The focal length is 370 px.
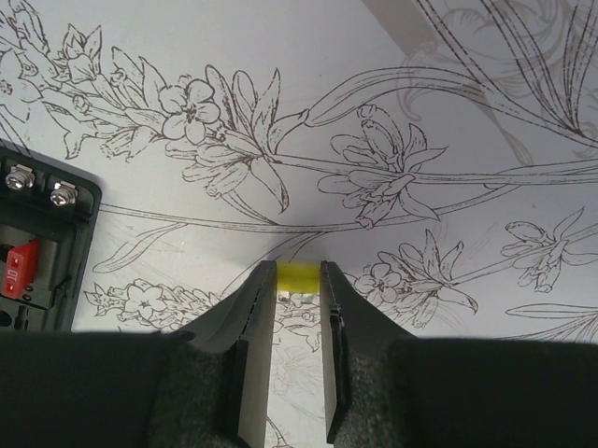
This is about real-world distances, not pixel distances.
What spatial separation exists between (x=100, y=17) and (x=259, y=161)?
0.067 m

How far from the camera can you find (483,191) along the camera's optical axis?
139mm

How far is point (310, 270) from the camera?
0.496ft

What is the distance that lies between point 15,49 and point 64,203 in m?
0.051

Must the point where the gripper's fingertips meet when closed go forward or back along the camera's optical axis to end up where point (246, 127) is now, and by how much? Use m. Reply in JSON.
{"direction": "back", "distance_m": 0.020}

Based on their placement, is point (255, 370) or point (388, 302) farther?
point (388, 302)

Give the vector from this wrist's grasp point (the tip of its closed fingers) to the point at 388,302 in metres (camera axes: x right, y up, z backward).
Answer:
(0.043, -0.016, -0.011)

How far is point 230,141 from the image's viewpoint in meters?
0.131

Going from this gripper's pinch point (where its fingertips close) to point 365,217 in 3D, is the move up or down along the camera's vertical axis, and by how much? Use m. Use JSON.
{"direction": "up", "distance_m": 0.021}

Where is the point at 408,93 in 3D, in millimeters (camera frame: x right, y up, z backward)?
(36, 45, -124)

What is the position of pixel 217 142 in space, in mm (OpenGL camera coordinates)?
(-30, 30, -131)

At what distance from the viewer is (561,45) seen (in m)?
0.118

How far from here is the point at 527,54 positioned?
120 millimetres

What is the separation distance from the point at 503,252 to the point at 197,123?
0.130m

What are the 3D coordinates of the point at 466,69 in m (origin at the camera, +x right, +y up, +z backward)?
(0.055, 0.052, -0.121)

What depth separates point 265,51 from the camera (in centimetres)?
11.9

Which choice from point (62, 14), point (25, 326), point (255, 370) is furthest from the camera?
point (25, 326)

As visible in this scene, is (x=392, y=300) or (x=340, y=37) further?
(x=392, y=300)

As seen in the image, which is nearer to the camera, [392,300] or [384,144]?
[384,144]

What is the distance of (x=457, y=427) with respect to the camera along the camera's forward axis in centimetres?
3.0

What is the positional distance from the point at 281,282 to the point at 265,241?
1.9 centimetres

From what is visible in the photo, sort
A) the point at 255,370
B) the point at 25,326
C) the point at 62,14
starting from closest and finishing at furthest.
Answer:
the point at 255,370, the point at 62,14, the point at 25,326

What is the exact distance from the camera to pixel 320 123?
129 mm

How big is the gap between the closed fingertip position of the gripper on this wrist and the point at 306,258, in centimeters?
0.9

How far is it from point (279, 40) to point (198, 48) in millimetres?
27

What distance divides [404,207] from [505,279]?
58 mm

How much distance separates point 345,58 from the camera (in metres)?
0.120
